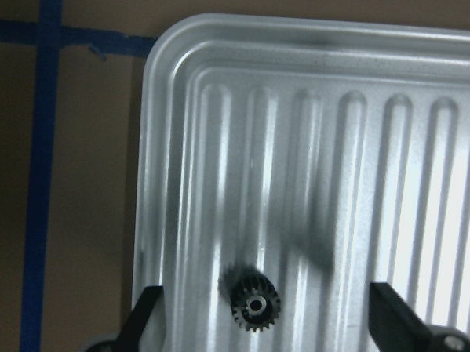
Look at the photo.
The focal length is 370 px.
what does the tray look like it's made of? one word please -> metal
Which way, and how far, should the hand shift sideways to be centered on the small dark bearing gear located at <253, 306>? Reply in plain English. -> To line the gripper up with the small dark bearing gear located at <253, 306>, it needs to move 0.005 m to the left.
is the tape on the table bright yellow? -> no, the tape is blue.
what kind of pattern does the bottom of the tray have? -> long parallel raised ridges
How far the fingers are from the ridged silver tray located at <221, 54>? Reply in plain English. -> The ridged silver tray located at <221, 54> lies roughly 0.107 m from the fingertips.
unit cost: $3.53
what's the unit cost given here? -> the unit cost is $3.53.
